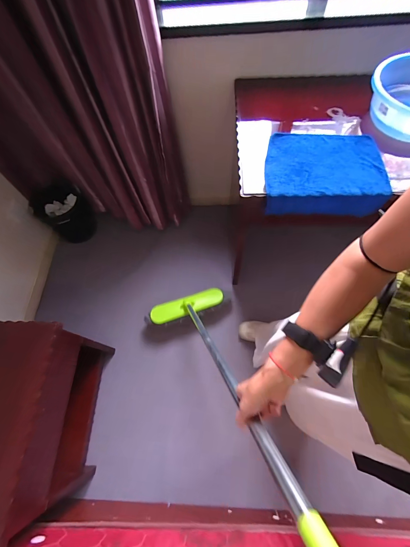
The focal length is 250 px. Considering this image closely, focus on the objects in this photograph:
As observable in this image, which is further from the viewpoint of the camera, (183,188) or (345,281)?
(183,188)

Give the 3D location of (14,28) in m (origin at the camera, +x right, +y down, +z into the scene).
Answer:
(-0.595, -0.764, 0.772)

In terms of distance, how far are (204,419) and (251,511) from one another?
0.381 m

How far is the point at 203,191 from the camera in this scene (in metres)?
1.733

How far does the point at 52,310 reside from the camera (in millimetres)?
1487

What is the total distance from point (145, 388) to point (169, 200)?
1.023m

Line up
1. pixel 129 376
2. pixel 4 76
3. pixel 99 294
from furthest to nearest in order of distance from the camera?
pixel 99 294 > pixel 129 376 > pixel 4 76

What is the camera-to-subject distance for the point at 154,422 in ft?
3.974

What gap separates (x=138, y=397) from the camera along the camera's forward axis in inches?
49.53

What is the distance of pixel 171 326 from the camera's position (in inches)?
48.02

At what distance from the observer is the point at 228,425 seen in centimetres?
121.4

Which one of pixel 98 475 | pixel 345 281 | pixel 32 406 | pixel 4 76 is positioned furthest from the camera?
pixel 98 475

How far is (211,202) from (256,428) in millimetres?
1608

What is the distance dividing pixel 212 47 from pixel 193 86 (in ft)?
0.705

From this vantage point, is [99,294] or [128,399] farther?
[99,294]

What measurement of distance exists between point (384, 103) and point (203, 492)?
62.53 inches

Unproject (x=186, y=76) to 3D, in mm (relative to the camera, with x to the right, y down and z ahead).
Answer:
(-80, -832, 1046)

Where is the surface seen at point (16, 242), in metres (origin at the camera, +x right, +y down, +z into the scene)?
(-1.039, -0.171, 1.361)

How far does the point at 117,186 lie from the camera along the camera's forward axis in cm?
129.4

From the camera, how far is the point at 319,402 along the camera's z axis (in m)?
0.600

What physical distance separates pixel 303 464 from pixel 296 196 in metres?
1.203

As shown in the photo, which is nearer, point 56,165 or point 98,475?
point 98,475

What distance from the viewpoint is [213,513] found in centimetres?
100.1
